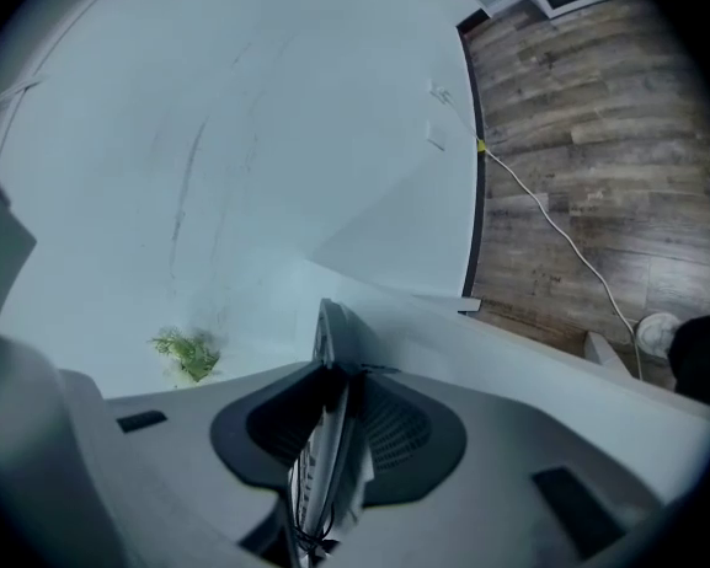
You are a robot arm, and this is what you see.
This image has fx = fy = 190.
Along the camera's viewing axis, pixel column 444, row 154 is 63.2 cm out.
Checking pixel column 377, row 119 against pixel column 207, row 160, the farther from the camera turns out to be pixel column 377, row 119.
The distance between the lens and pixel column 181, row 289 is 33.5 cm.
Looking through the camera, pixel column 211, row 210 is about 33.6 cm away.
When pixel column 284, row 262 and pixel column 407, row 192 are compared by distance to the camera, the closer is pixel column 284, row 262.
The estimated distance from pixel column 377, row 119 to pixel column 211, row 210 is 56.2 cm.
